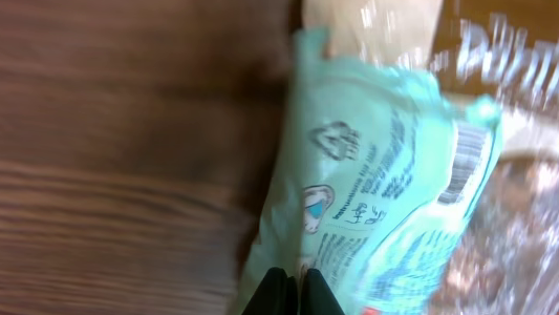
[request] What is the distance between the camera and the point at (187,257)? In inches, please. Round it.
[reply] 6
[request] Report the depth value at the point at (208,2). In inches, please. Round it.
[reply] 5
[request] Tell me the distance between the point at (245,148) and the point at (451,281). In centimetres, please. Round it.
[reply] 11
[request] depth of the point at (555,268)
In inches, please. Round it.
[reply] 6
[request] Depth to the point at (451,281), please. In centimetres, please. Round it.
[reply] 15
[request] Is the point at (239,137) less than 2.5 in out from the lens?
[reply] No
